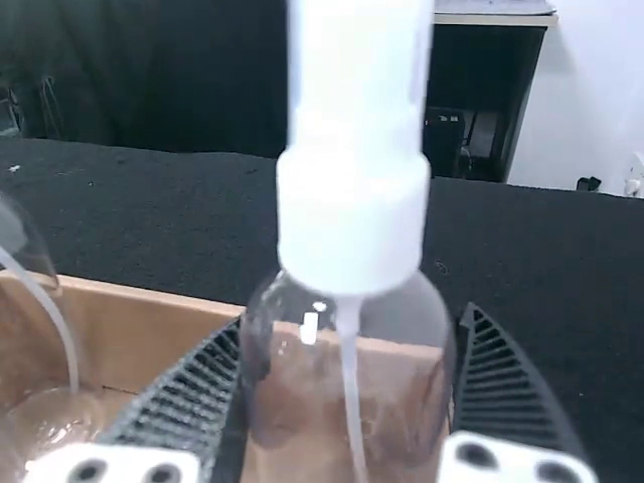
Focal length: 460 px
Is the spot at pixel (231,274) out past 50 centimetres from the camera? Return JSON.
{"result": false}
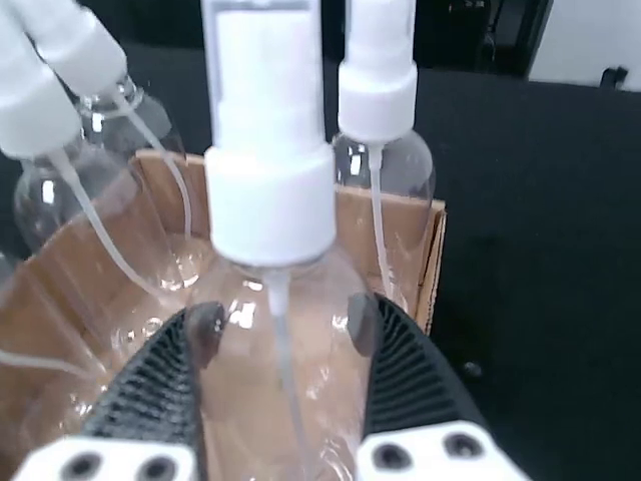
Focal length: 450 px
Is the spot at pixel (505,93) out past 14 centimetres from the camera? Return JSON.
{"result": true}
